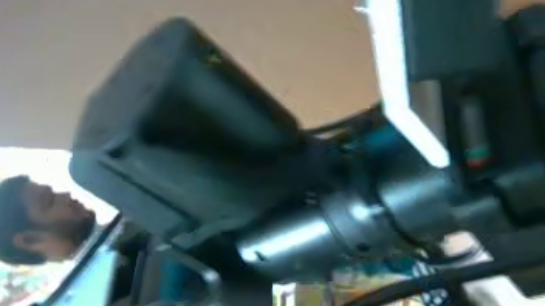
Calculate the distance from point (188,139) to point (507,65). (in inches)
4.0 in
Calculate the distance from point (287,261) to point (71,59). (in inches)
31.0 in
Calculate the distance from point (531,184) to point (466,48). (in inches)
1.7 in
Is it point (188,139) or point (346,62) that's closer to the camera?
point (188,139)
